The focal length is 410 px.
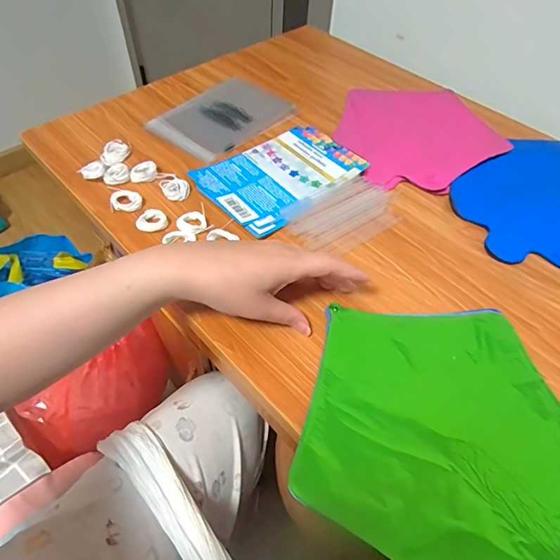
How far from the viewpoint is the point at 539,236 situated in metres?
0.47

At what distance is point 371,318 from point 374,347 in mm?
31

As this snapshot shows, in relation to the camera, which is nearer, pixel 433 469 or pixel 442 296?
pixel 433 469

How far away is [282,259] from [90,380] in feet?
1.45

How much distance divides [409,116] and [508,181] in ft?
0.56

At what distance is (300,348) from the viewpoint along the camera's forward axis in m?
0.38

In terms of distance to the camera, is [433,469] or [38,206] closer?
[433,469]

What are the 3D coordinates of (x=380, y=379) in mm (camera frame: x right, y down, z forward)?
(86, 85, 355)

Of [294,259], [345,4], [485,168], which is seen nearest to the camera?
[294,259]

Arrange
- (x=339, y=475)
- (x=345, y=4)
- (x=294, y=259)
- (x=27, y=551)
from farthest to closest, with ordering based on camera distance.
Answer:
(x=345, y=4), (x=27, y=551), (x=294, y=259), (x=339, y=475)

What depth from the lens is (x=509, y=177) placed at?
523 millimetres

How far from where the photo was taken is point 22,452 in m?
0.61

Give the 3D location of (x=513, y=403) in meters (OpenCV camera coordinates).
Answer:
(0.195, 0.103, 0.345)

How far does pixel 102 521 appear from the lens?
44.3cm

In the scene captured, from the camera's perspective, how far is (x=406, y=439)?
1.067ft

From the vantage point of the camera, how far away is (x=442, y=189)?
20.24 inches

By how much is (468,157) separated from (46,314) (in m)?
0.52

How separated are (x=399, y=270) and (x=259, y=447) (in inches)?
12.81

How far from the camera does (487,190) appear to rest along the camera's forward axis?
20.04 inches

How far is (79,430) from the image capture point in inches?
26.47

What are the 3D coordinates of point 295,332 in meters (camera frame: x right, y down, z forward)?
(0.014, 0.048, 0.382)

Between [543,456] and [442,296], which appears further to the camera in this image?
[442,296]

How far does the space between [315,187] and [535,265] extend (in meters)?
0.26
